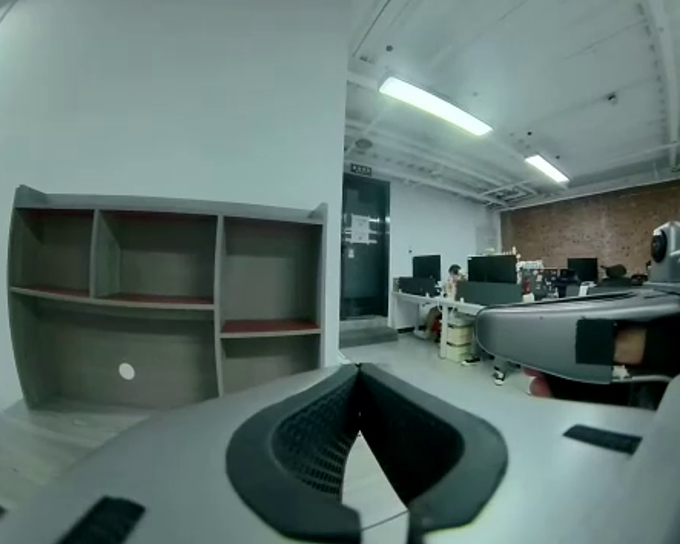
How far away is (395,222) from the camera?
3.83m

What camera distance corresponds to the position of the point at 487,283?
7.151 feet

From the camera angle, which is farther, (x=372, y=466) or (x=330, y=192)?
(x=372, y=466)

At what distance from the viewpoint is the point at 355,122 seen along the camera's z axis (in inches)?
86.37

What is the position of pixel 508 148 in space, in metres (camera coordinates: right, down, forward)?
(2.134, -1.539, 2.276)

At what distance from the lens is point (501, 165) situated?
122.28 inches

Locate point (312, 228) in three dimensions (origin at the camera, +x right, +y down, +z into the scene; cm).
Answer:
(-7.7, -12.1, 62.9)

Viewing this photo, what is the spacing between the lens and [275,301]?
0.66m

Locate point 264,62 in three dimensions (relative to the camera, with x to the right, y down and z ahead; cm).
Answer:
(-26.4, -70.2, 59.0)

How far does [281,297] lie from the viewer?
2.172 feet

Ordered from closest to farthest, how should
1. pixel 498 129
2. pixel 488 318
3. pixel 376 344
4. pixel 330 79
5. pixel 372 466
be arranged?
1. pixel 488 318
2. pixel 330 79
3. pixel 372 466
4. pixel 498 129
5. pixel 376 344

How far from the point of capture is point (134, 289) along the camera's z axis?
51.1cm

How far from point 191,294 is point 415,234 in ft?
12.73

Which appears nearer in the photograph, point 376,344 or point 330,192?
point 330,192

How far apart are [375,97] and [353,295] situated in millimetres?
2801

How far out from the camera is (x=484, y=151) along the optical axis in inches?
109.23

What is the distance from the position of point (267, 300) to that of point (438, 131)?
2921 mm

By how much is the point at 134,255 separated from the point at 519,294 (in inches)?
102.03

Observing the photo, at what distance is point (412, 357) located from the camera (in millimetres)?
2866

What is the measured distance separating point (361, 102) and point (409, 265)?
8.935 ft

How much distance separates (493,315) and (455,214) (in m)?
4.83

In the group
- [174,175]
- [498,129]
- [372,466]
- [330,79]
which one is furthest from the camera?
[498,129]
